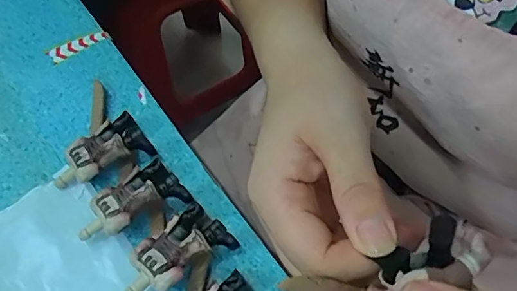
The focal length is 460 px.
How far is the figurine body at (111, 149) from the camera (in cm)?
28.2
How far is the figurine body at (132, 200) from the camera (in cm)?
26.3
